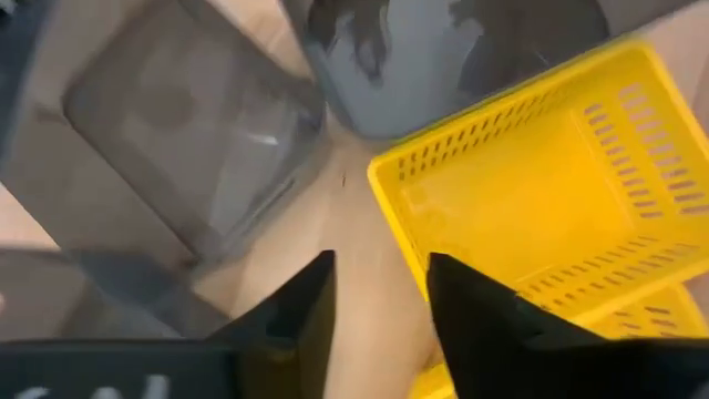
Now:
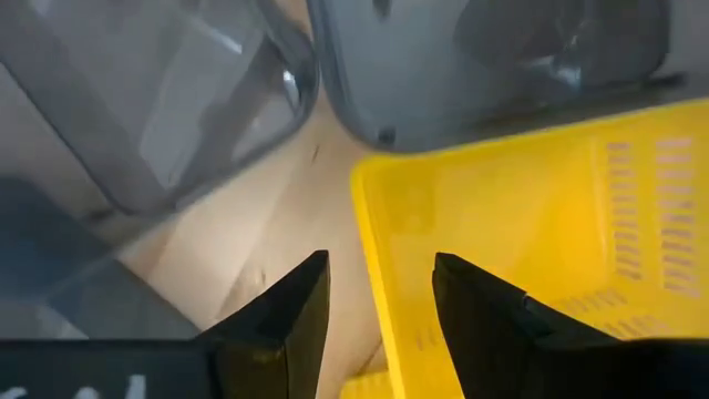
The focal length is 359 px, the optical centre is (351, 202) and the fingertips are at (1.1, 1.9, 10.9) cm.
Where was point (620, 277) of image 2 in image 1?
[644, 220]
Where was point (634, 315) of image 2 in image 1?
[666, 247]
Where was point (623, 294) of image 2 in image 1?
[651, 234]
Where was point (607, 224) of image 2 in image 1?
[614, 179]
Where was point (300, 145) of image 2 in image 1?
[331, 177]
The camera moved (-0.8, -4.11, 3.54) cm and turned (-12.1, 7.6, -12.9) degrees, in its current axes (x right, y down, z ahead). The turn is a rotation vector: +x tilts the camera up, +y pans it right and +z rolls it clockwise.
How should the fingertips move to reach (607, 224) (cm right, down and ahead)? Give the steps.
Same point in image 1: (614, 179)
Lens distortion: small
Corrected for the turn = (614, 179) rotated by (12.1, -7.6, 12.9) degrees = (558, 158)
Shift in y = 158 − 224 = -66 px
Pixels from centre = 158 − 202 = -44 px
Depth = (focal length × move down − pixels from centre × move ahead) ÷ shift = (359 × (-4.11) − (-44) × 3.54) ÷ (-66) = (-1475.49 − (-155.76)) ÷ (-66) = -1319.73 ÷ (-66) = 20.0 cm
Right of the camera = (x − centre x) × depth ÷ focal length = (607 − 351) × 20.0 ÷ 359 = 14.3 cm
Down from the camera = (y − centre y) × depth ÷ focal length = (224 − 202) × 20.0 ÷ 359 = 1.2 cm
Offset = (right, down, depth) − fingertips = (14.3, 1.2, 20.0) − (1.1, 1.9, 10.9) = (13.2, -0.7, 9.1) cm
Between the fingers? no
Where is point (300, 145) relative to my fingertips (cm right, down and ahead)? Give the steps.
Same point in image 1: (331, 177)
Lens distortion: small
Corrected for the turn = (331, 177) rotated by (12.1, -7.6, 12.9) degrees = (296, 88)
Shift in y = 88 − 145 = -57 px
Pixels from centre = 88 − 202 = -114 px
Depth = (focal length × move down − pixels from centre × move ahead) ÷ shift = (359 × (-4.11) − (-114) × 3.54) ÷ (-57) = (-1475.49 − (-403.56)) ÷ (-57) = -1071.93 ÷ (-57) = 18.8 cm
Right of the camera = (x − centre x) × depth ÷ focal length = (300 − 351) × 18.8 ÷ 359 = -2.7 cm
Down from the camera = (y − centre y) × depth ÷ focal length = (145 − 202) × 18.8 ÷ 359 = -3.0 cm
Offset = (right, down, depth) − fingertips = (-2.7, -3.0, 18.8) − (1.1, 1.9, 10.9) = (-3.8, -4.9, 7.9) cm
Between the fingers? no
